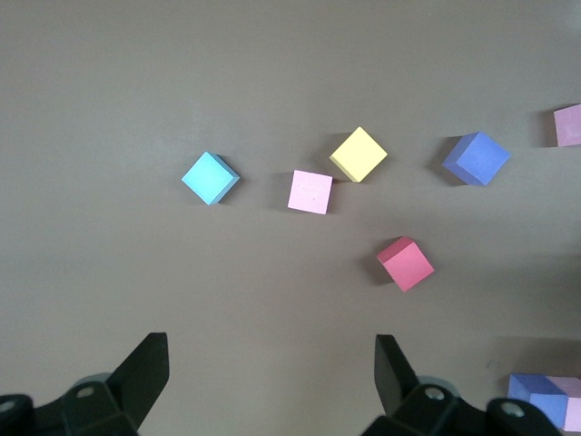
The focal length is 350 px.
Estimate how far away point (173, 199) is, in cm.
62.0
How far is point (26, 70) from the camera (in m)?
0.600
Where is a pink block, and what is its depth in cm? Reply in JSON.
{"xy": [404, 261], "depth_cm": 56.0}
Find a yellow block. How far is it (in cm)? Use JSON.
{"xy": [359, 153], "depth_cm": 53.9}
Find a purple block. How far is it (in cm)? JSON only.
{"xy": [567, 118], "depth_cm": 55.6}
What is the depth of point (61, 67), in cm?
59.7
